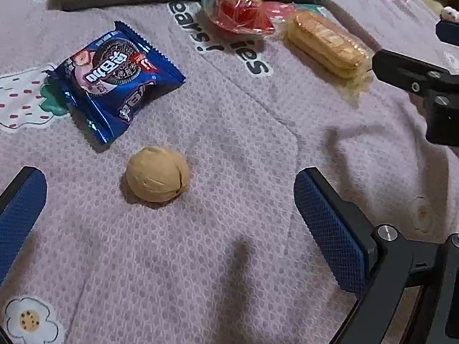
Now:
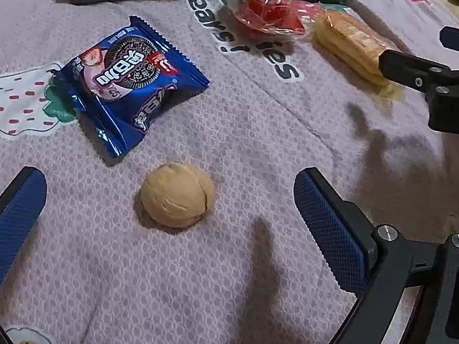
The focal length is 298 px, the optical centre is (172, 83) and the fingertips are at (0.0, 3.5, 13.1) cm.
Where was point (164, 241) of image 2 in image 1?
[146, 214]
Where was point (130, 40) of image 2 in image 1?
[114, 43]
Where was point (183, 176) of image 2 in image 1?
[161, 157]
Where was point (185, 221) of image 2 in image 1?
[163, 195]
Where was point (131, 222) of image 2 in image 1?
[118, 199]
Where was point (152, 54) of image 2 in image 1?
[134, 54]
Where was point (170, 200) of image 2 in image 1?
[149, 176]
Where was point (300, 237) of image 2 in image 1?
[266, 211]
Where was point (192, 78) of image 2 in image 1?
[170, 75]
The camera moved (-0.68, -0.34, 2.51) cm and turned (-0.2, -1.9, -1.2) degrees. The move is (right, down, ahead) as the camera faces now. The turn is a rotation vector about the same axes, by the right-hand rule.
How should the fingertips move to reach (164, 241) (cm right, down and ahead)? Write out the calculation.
In image 1: (146, 214)
Lens distortion: too large to triangulate
Depth ≈ 12.2 cm
Right of the camera ≈ -0.4 cm
Down from the camera ≈ 7.2 cm
From the fingertips = (right, down, depth) - fingertips = (-0.4, 7.2, 12.2) - (0.0, 3.5, 13.1) = (-0.4, 3.7, -0.9) cm
Between the fingers? no
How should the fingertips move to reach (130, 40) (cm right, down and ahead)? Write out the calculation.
In image 1: (114, 43)
Lens distortion: small
With the camera's turn undone = (114, 43) rotated by (0.2, 1.9, 1.2) degrees = (125, 41)
Shift in x = 125 - 130 = -5 px, too small to triangulate
Depth ≈ 18.3 cm
Right of the camera = (x - centre x) · depth / focal length = (130 - 172) · 18.3 / 298 = -2.6 cm
Down from the camera = (y - centre y) · depth / focal length = (40 - 83) · 18.3 / 298 = -2.6 cm
From the fingertips = (right, down, depth) - fingertips = (-2.6, -2.6, 18.3) - (0.0, 3.5, 13.1) = (-2.6, -6.1, 5.2) cm
Between the fingers? no
